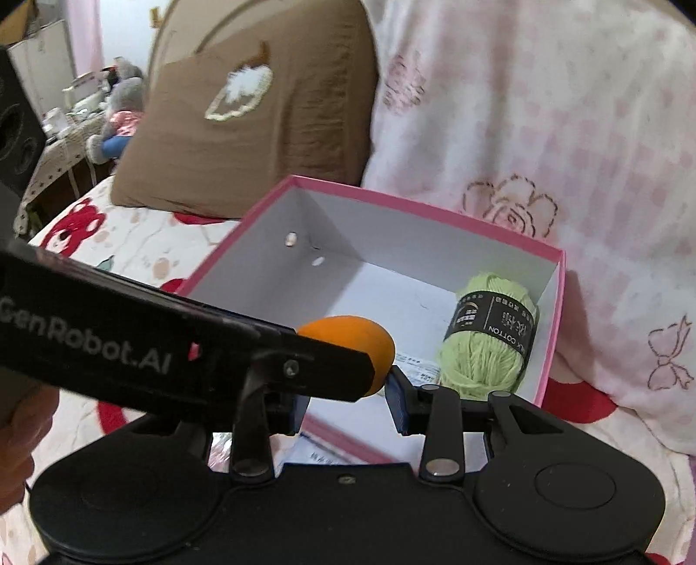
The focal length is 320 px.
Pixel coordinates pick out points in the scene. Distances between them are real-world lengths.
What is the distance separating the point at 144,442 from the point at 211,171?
46.8cm

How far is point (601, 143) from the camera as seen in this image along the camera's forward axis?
6.94 inches

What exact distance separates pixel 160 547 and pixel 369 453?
0.24 metres

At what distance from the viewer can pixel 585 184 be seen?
0.20 meters

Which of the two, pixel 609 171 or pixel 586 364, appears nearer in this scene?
pixel 609 171

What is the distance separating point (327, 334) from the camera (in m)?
0.14

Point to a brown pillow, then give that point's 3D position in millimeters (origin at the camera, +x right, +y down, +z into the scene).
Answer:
(243,108), at (-142, -268, 378)

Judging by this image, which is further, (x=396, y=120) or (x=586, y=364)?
(x=396, y=120)

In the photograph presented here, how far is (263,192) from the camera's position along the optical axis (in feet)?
1.32

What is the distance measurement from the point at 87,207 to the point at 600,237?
982 millimetres

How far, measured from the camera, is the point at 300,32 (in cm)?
30.4

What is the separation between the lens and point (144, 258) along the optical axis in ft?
1.51

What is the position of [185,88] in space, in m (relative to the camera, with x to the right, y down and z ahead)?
(-0.311, -0.413, 0.474)

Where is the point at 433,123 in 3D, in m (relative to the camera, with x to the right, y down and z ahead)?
(0.082, -0.167, 0.265)

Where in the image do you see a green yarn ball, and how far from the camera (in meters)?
[486, 347], 0.222 meters

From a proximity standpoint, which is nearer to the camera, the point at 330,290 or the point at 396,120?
the point at 396,120

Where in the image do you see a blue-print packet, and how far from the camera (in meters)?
[322,451], 0.252 meters

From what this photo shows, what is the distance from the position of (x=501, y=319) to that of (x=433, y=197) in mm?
143

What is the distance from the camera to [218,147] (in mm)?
417

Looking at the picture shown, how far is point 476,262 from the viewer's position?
0.28 metres

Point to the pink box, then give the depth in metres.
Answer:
(553, 330), 0.187 metres
